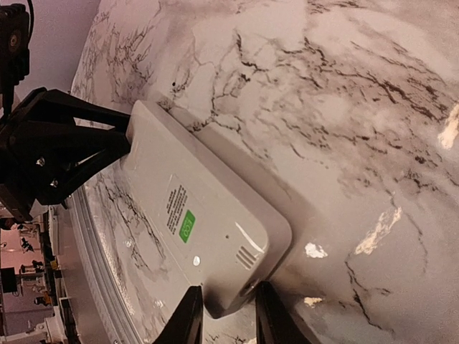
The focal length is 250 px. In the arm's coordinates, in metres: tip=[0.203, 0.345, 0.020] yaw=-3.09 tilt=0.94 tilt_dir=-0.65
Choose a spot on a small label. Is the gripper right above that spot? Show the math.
Small label: pixel (188, 221)
Where the gripper would land: (229, 293)
Offset right in the image ≈ -0.019 m
Offset up in the image ≈ 0.030 m
Image right, in the arm's axes = (cos(yaw), sin(yaw)) = (cos(-3.09), sin(-3.09)) = (-0.999, -0.052)
Image up, in the arm's axes = (-sin(yaw), cos(yaw)) = (0.052, -0.999)
Move = offset right · image right + offset up · image up = -0.019 · (-0.999, -0.052) + 0.030 · (0.052, -0.999) = (0.021, -0.029) m
Target = tip + move = (0.203, 0.345) + (0.021, -0.029) = (0.224, 0.316) m
Length of the move = √(0.021² + (-0.029)²) = 0.036 m
Lined up (within 0.02 m)? 0.036 ≥ 0.02, so no
